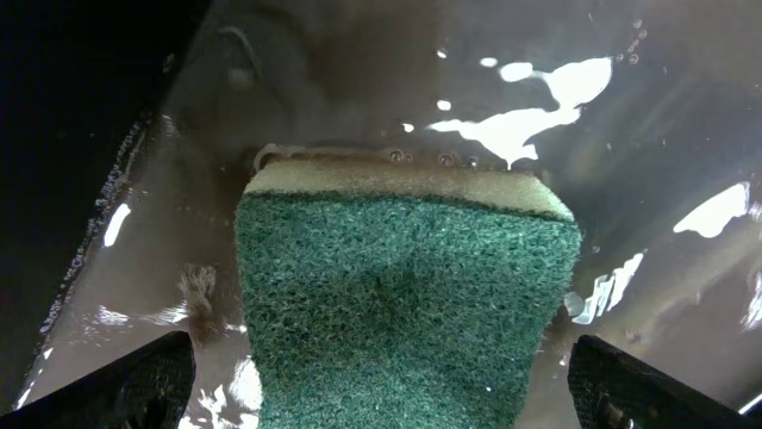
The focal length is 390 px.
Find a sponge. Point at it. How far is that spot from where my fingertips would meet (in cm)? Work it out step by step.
Where the fingertips would meet: at (378, 352), depth ~ 9.5 cm
Sponge: at (405, 297), depth ~ 8.1 cm
Ahead = object depth - fingertip depth = 8.1 - 9.5 = -1.4 cm
Right of the fingertips ~ 0.6 cm
Down from the fingertips ~ -1.7 cm
Distance = sqrt(ahead**2 + right**2 + down**2) = sqrt((-1.4)**2 + 0.6**2 + (-1.7)**2) = 2.3 cm
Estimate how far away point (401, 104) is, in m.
0.08
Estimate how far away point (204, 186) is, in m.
0.09
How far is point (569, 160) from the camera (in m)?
0.09
